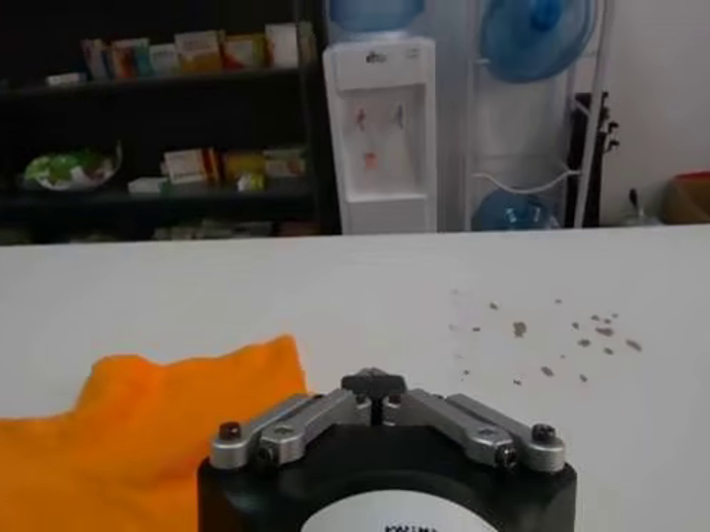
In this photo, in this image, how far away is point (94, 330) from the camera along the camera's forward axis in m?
0.390

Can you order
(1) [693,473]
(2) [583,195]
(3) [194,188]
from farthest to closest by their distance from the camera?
(3) [194,188] → (2) [583,195] → (1) [693,473]

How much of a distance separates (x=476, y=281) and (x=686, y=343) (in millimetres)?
150

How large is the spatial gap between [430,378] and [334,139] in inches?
45.01

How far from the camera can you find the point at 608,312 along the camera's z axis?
35.1 centimetres

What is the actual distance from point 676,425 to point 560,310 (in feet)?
0.370

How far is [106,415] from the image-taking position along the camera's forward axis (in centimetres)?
30.1

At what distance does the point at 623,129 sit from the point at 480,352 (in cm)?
161.9

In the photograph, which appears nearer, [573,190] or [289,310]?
[289,310]

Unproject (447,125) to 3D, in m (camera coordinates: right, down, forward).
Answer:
(0.319, -0.486, 1.662)

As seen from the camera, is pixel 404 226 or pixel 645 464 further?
pixel 404 226

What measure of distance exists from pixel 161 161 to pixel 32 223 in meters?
0.690

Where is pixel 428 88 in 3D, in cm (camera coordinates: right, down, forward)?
(19.5, -47.0, 127.7)

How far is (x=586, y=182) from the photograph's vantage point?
140.4 cm

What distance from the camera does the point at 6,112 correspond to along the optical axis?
180.3cm

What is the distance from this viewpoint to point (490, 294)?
384 millimetres

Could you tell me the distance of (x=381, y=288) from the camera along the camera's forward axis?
1.327ft

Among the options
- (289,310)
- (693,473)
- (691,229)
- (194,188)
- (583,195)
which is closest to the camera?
(693,473)

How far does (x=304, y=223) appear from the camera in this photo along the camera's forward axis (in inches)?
68.02

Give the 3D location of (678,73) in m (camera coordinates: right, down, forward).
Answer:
(1.021, -0.608, 1.519)

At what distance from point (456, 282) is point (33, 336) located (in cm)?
35.5

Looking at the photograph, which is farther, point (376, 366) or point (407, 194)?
point (407, 194)

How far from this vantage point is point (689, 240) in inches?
16.77
